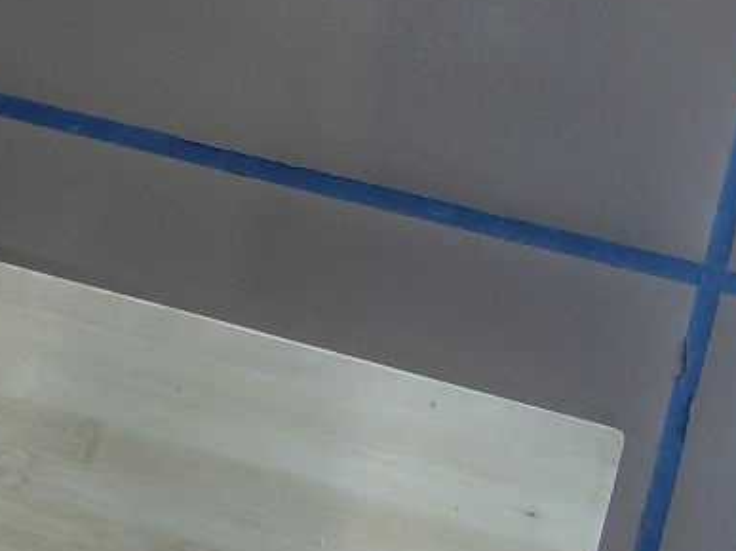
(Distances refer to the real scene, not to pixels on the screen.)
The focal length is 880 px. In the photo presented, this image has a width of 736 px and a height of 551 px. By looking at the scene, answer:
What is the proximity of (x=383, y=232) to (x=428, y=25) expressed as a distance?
0.317 ft

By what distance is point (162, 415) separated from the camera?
372 mm

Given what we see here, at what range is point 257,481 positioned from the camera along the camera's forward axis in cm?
36.8

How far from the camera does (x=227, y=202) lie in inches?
15.61

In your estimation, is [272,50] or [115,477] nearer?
[115,477]

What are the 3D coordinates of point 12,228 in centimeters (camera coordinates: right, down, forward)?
(-15.9, -2.1, 39.6)

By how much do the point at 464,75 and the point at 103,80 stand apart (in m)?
0.163

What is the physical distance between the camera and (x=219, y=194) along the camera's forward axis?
1.302 ft

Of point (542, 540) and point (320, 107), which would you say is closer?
point (542, 540)

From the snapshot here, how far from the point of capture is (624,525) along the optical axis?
1.232ft

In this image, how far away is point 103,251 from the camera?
0.394m

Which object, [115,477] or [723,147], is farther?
[723,147]

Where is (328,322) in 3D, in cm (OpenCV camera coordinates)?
(-1.8, 2.1, 38.9)

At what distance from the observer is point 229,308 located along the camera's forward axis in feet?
1.279

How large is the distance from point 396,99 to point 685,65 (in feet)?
0.428

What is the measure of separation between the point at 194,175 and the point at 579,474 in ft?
0.699

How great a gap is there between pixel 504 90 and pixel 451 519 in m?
0.191

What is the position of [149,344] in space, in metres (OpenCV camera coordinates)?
(-0.094, 0.030, 0.377)

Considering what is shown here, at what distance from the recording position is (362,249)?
0.393 meters

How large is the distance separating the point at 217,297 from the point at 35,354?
3.19 inches

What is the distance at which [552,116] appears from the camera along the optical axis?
39.9cm
